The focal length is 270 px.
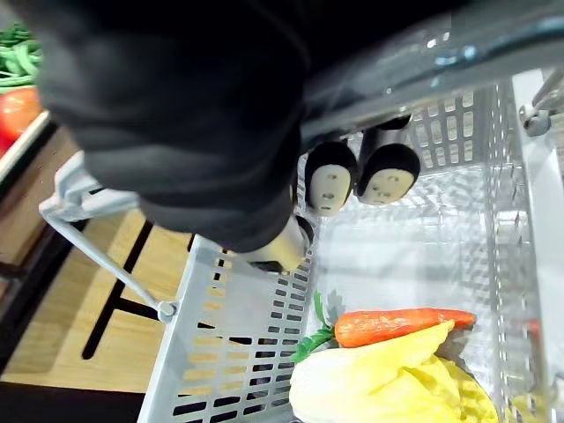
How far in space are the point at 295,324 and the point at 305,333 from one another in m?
0.027

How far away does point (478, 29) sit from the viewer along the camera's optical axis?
5.1 cm

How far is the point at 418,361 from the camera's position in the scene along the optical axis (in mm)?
199

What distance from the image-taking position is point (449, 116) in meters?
0.259

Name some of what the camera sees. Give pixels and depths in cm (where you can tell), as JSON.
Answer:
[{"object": "pale yellow leafy vegetable", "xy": [387, 387]}, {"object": "orange carrot", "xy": [402, 324], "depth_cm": 23.6}]

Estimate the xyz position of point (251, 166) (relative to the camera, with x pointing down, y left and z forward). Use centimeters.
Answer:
(-1.2, 0.5, 5.8)

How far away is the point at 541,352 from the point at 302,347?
21.7 centimetres

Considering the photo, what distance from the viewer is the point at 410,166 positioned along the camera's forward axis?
0.094m

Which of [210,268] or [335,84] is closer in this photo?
[335,84]

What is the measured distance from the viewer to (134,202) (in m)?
0.115

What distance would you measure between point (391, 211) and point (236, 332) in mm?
235

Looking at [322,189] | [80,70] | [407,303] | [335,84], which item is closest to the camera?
[80,70]

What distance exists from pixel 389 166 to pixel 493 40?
45 millimetres

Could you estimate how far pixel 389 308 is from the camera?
294 mm

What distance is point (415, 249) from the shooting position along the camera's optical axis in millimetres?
304

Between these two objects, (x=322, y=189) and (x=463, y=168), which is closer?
(x=322, y=189)

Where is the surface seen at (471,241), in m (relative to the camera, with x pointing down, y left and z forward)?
(0.021, -0.204, 0.277)

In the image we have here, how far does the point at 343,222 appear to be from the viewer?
0.364 meters
